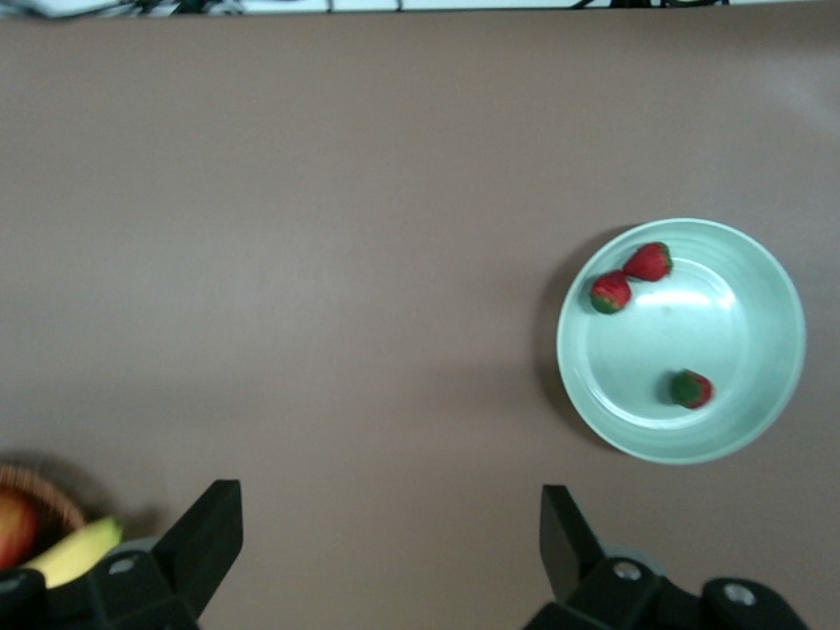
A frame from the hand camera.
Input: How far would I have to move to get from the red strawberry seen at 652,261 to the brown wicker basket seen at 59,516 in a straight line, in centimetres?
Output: 53 cm
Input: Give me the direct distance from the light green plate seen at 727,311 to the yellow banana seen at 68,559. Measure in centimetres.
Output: 56 cm
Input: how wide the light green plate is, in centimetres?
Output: 20 cm
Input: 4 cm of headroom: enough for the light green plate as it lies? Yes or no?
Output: yes
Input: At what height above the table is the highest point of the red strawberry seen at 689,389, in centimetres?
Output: 3 cm
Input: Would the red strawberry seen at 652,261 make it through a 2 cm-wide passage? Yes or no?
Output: no
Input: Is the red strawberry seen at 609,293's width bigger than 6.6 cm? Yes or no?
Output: no
